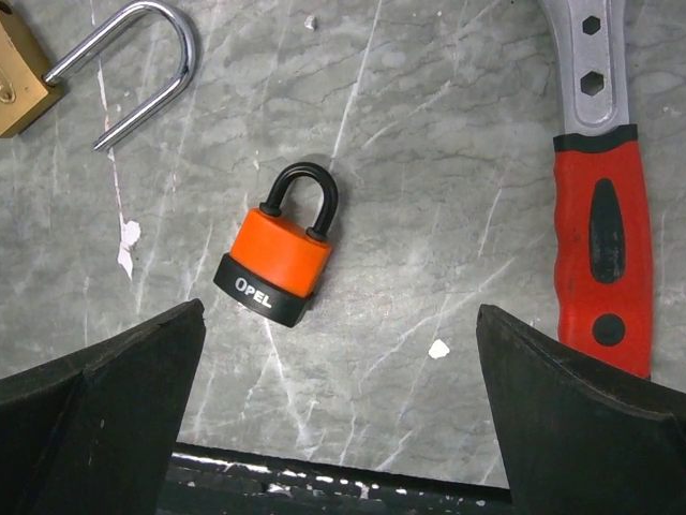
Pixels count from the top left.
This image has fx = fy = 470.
**Question:** How much more depth does the spot at (250, 417) have than the spot at (323, 132)?
[A] 96 mm
[B] 48 mm
**Answer:** B

**Question:** Which has the larger depth value, the spot at (524, 121) or the spot at (44, 105)?
[A] the spot at (524, 121)
[B] the spot at (44, 105)
**Answer:** B

**Question:** What's the 3D distance the spot at (438, 332) to the spot at (44, 105)?
[A] 235 mm
[B] 103 mm
[C] 156 mm
[D] 69 mm
**Answer:** A

**Question:** Depth estimate for the spot at (289, 126), please.
[A] 218 mm
[B] 393 mm
**Answer:** A

**Question:** What is the distance between the camera and the spot at (251, 466)?
[A] 141 mm
[B] 270 mm
[C] 38 mm
[D] 74 mm
**Answer:** B

**Question:** Next, the distance between the spot at (323, 132) and the spot at (250, 417).
[A] 251 mm
[B] 161 mm
**Answer:** B

